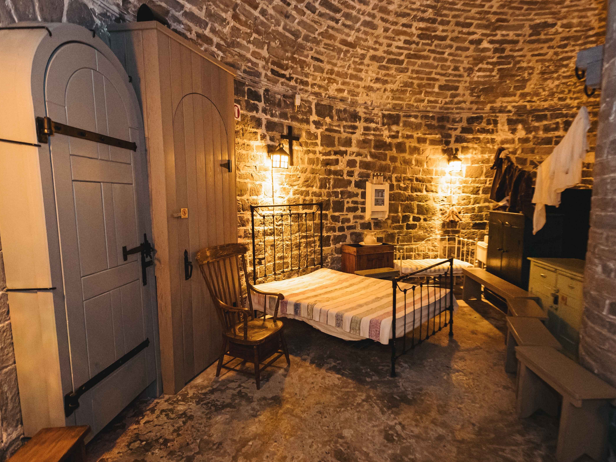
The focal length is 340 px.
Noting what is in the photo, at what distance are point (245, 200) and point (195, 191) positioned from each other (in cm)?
133

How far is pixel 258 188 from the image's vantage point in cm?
452

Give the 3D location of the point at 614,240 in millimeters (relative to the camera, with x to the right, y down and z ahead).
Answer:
(1986, 58, 2035)

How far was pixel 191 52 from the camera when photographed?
2.95 meters

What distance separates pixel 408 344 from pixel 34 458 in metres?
3.24

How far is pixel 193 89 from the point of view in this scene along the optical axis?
301cm

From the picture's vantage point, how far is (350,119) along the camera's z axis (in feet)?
18.4

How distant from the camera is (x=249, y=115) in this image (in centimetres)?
431

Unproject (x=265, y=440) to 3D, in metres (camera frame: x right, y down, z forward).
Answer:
(-0.29, 1.47, 2.38)

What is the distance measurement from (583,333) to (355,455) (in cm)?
190

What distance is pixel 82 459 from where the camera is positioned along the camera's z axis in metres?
1.82

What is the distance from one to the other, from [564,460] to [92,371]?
120 inches

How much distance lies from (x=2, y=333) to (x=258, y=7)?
344 centimetres

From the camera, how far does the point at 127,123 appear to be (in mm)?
2551

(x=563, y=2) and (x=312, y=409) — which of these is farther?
(x=563, y=2)

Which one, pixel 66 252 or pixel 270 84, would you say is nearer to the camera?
pixel 66 252

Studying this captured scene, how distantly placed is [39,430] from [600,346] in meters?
3.45

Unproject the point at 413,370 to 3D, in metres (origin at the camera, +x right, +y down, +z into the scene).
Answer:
(1.06, 1.38, 3.27)

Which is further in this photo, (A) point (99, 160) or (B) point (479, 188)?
(B) point (479, 188)

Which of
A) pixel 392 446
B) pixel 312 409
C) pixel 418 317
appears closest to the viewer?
pixel 392 446

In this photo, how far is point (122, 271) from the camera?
8.21ft

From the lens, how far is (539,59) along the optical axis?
499 centimetres

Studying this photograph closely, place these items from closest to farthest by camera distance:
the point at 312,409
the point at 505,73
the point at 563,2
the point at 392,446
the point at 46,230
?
1. the point at 46,230
2. the point at 392,446
3. the point at 312,409
4. the point at 563,2
5. the point at 505,73
